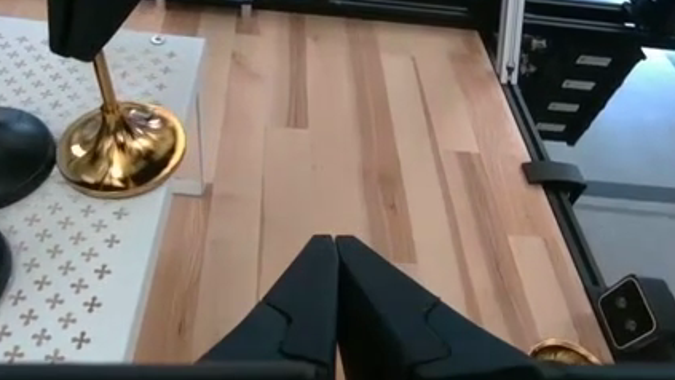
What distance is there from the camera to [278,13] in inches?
28.25

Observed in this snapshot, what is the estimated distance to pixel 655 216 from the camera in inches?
78.96

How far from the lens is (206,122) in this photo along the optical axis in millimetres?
548

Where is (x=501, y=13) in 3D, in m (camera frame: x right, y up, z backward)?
(0.222, 0.240, -0.715)

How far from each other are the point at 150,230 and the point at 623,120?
2534 millimetres

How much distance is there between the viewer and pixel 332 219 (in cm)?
49.1

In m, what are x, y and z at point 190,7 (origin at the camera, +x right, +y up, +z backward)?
(-0.203, 0.253, -0.690)

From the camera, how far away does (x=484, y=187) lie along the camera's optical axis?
1.829 feet

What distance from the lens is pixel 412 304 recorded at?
0.075m

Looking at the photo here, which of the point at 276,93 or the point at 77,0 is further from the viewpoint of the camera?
the point at 276,93

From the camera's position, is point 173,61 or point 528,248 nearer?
point 173,61

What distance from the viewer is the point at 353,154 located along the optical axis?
556 mm

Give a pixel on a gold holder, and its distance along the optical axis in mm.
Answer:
[115, 142], 265 mm

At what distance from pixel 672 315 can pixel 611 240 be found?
5.342 feet

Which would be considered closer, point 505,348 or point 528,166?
point 505,348

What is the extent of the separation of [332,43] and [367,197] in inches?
10.59

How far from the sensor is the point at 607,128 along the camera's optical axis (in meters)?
2.323

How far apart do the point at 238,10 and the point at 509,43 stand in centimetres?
37.2
